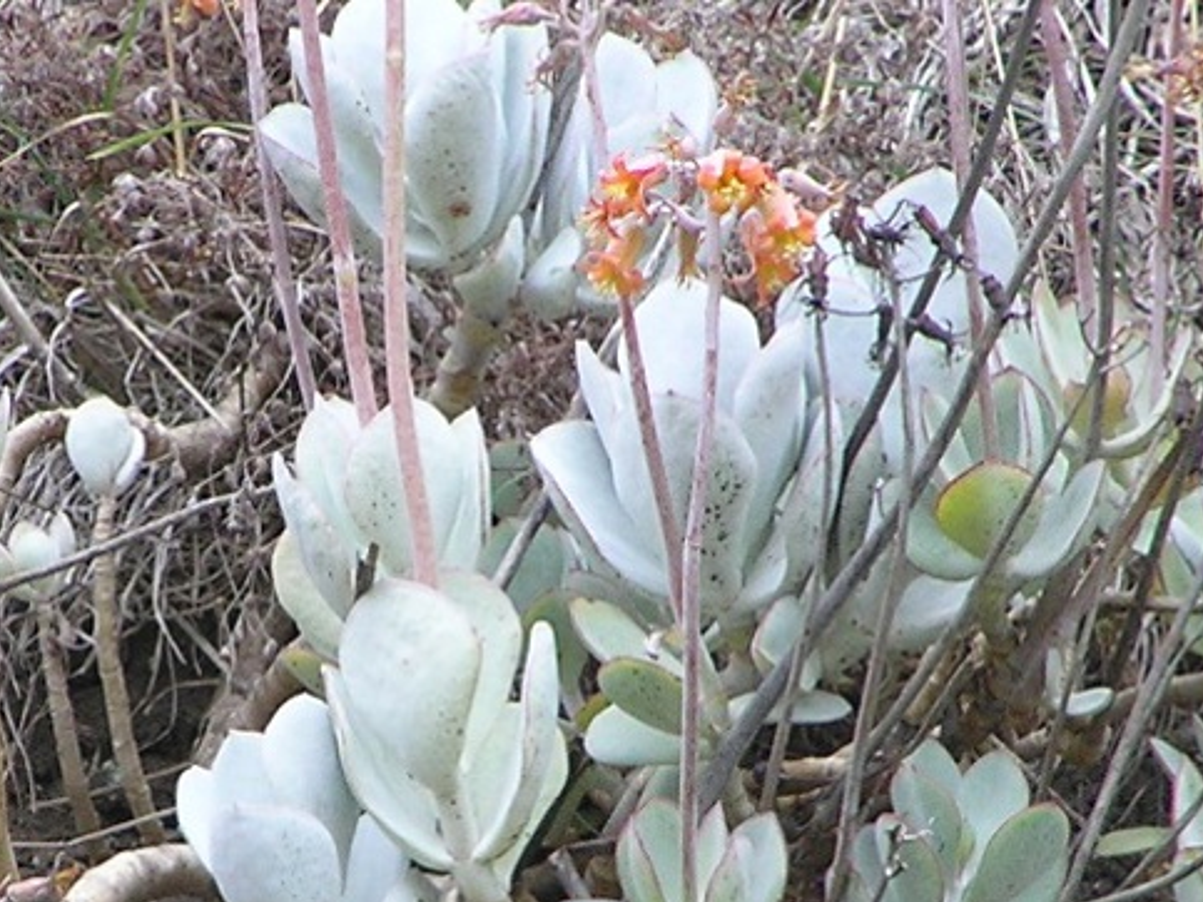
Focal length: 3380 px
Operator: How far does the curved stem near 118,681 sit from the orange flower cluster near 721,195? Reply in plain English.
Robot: The 3D distance between the orange flower cluster near 721,195 and the curved stem near 118,681 comes to 46.5cm.
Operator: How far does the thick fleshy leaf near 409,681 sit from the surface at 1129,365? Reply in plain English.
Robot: The 3D distance between the surface at 1129,365 and the thick fleshy leaf near 409,681 comes to 37.5cm.
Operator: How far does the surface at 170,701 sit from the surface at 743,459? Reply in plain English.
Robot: The 3D distance between the surface at 743,459 and the surface at 170,701 comes to 56.5cm.
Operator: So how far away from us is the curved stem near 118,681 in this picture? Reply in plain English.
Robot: Measured from the camera, the curved stem near 118,681 is 138.8cm away.
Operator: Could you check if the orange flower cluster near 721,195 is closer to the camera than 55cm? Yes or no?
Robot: no
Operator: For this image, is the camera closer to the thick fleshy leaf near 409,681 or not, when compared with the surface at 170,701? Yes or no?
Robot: yes
